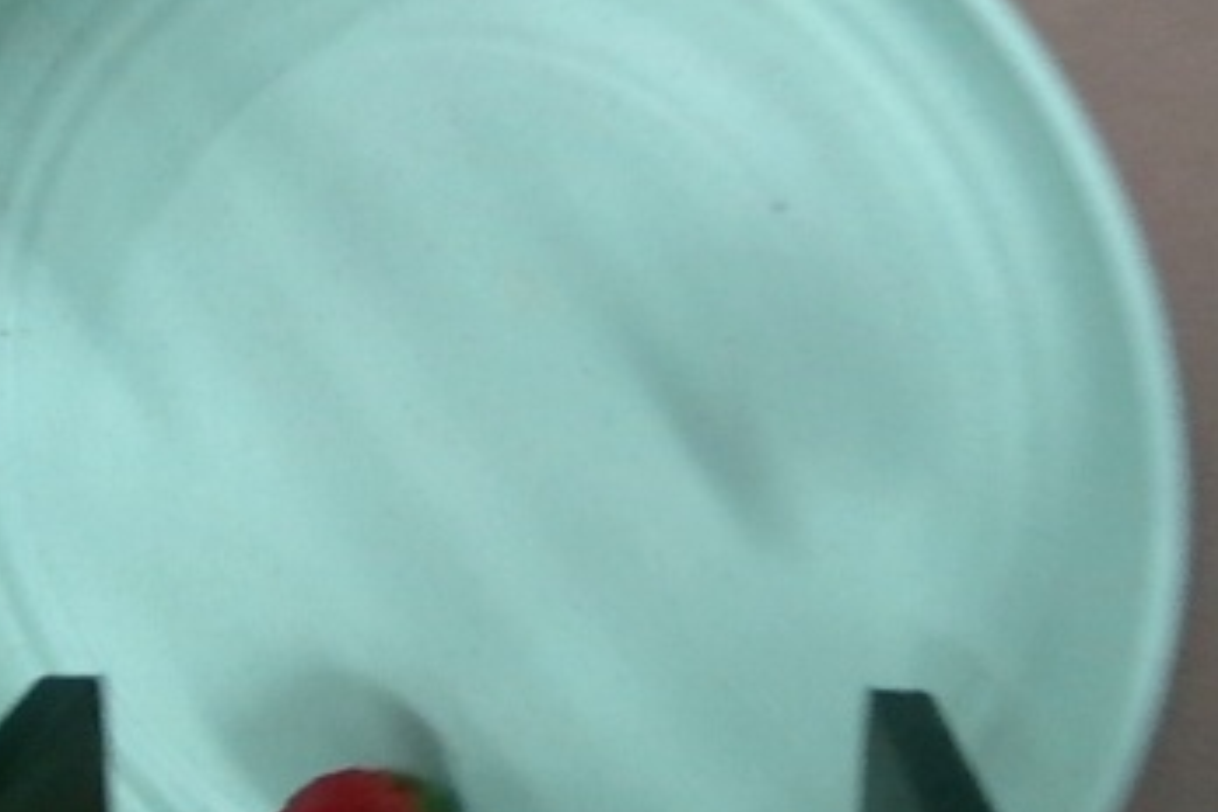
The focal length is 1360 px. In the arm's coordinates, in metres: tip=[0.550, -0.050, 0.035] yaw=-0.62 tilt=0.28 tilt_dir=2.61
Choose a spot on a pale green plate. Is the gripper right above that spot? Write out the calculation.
Pale green plate: at (495, 103)
Where the gripper would land: (573, 645)
Error right in the picture ≈ -0.010 m
Error up in the picture ≈ 0.080 m
Picture right, in the arm's axes = (cos(yaw), sin(yaw)) = (cos(-0.62), sin(-0.62)) = (0.814, -0.581)
Picture up, in the arm's axes = (-sin(yaw), cos(yaw)) = (0.581, 0.814)
Move = error right × picture right + error up × picture up = -0.010 × (0.814, -0.581) + 0.080 × (0.581, 0.814) = (0.038, 0.071) m
New position = tip + move = (0.550, -0.050) + (0.038, 0.071) = (0.588, 0.021) m
Distance to move = √(0.038² + 0.071²) = 0.081 m
Lined up (within 0.02 m)? 0.081 ≥ 0.02, so no
